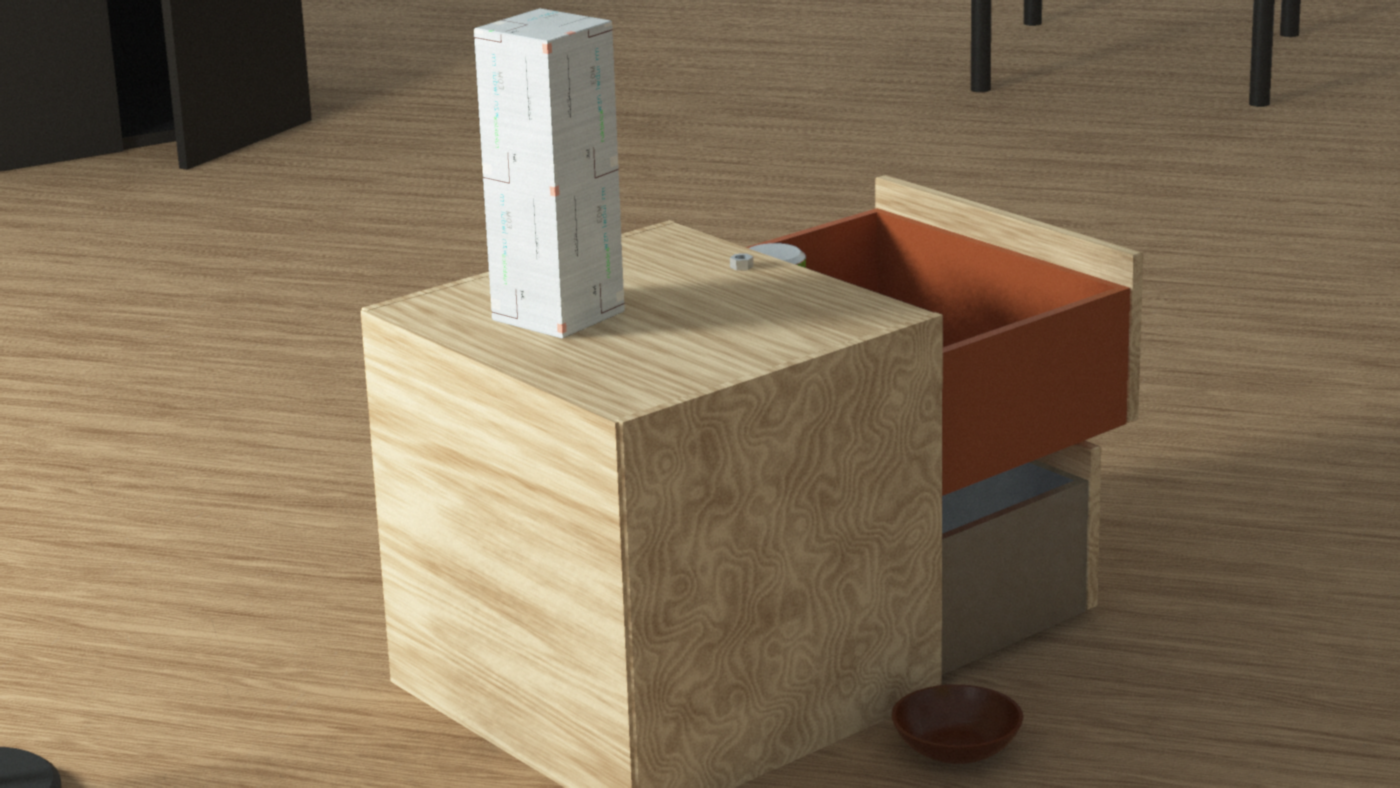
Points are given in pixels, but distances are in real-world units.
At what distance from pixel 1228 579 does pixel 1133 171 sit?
1.174 metres

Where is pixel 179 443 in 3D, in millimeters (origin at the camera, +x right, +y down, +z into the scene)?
(-509, 48, 2675)

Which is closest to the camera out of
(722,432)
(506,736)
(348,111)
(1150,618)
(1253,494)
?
(722,432)

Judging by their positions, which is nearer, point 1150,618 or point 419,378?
point 419,378

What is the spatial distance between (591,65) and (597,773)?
51.2 cm

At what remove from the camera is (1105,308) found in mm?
2169

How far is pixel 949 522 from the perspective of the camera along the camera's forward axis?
2349 mm

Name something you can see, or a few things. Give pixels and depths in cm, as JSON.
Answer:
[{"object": "bowl", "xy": [957, 722], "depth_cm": 208.9}]

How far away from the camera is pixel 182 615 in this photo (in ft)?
7.606

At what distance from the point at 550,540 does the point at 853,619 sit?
0.252 meters

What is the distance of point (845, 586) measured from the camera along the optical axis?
6.693 ft

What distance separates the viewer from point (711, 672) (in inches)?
77.65

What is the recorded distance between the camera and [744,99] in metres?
3.773

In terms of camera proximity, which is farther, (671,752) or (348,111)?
(348,111)

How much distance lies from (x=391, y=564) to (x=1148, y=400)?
892 millimetres

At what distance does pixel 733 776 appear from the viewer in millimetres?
2017

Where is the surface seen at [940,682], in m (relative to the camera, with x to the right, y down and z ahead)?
(0.188, 0.226, 2.141)

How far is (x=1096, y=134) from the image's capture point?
11.691ft
